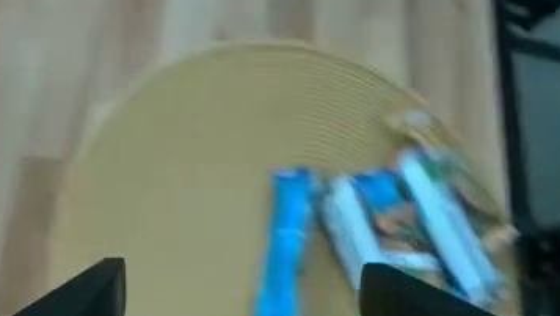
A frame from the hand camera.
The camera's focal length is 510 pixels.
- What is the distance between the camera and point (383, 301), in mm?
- In this image, the depth of point (383, 301) is roughly 97 millimetres.
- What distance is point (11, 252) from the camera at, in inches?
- Point (11, 252) lies at roughly 12.6 inches from the camera.
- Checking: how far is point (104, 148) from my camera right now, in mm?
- The camera is separated from point (104, 148) by 369 millimetres.
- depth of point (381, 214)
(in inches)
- From where the picture was taken, point (381, 214) is about 15.5 inches away.
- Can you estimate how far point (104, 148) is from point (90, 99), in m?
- Taking depth into account, point (90, 99) and point (104, 148) are 0.041 metres apart.
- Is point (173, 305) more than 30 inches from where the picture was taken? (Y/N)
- N.
